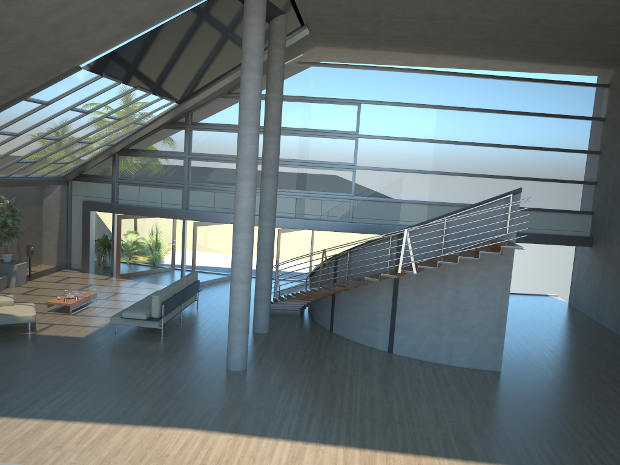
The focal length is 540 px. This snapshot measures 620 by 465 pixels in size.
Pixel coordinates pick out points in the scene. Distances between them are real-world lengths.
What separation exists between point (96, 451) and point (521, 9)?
10.6m

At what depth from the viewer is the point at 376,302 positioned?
37.5 ft

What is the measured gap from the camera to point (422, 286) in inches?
427

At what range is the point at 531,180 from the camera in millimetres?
15749

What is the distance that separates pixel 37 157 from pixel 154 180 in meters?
3.58

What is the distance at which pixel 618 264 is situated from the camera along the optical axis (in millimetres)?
14180

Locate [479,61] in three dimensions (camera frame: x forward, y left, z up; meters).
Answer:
(15.49, -4.88, 4.93)

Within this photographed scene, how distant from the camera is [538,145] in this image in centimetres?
1571

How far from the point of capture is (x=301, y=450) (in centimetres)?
718

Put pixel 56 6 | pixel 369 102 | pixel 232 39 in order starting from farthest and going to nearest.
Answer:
pixel 369 102 → pixel 232 39 → pixel 56 6

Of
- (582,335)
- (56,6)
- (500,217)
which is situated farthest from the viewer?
(582,335)

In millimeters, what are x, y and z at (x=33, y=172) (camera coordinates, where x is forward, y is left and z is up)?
(14515, 7472, 1629)

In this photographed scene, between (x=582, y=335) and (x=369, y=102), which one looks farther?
(x=369, y=102)

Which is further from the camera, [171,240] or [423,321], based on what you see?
[171,240]

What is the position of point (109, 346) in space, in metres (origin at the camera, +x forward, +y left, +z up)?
(10.62, 3.97, -2.24)

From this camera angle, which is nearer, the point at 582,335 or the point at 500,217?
the point at 500,217

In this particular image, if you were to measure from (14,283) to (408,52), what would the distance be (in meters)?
12.5

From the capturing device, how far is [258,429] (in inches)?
302

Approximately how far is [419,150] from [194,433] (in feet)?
35.0

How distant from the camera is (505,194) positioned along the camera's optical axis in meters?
10.2

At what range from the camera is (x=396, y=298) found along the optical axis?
11.1 meters

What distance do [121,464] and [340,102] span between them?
1134cm

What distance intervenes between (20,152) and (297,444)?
961 cm
